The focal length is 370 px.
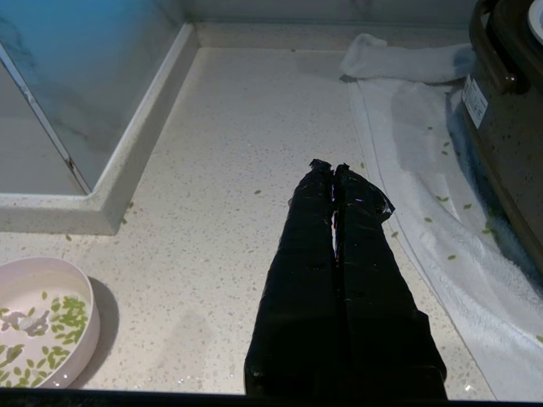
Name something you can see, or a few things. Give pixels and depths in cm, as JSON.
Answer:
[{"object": "pink bowl", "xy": [10, 327], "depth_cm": 31.4}]

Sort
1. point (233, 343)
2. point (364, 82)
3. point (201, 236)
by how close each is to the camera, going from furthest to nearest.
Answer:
1. point (364, 82)
2. point (201, 236)
3. point (233, 343)

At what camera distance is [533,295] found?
31.7cm

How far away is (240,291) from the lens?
1.129 feet

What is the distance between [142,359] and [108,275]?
0.095 m

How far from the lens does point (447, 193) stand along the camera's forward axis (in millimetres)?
408

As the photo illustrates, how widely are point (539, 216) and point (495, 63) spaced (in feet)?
0.461

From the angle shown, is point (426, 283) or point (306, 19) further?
point (306, 19)

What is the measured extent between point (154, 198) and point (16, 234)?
143mm

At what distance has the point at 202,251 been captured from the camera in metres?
0.375

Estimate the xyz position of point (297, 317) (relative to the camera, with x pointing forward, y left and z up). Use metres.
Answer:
(0.076, -0.006, -0.024)

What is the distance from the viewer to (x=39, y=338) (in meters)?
0.309

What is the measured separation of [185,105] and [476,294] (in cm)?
44.5

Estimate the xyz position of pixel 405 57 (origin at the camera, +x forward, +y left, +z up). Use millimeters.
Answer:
(571, -215, 232)

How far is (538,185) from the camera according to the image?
0.940 ft

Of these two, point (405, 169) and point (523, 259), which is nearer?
point (523, 259)

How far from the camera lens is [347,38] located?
24.79 inches

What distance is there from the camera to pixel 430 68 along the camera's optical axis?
55.6cm
